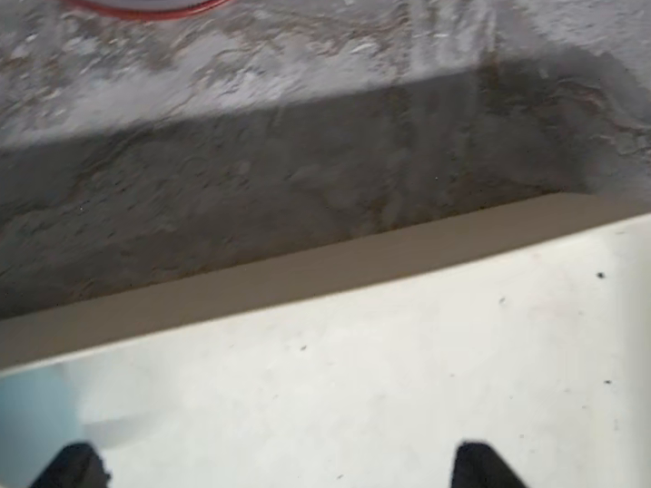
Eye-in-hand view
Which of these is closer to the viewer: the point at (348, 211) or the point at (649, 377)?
point at (348, 211)

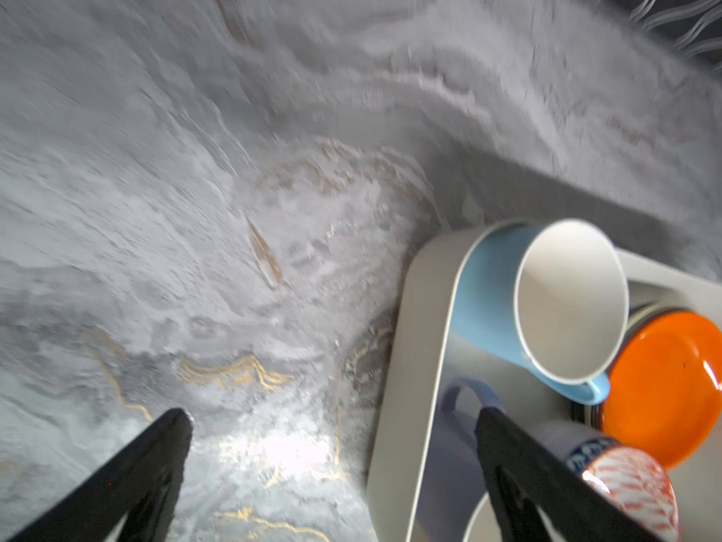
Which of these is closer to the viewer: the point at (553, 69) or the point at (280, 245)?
point at (280, 245)

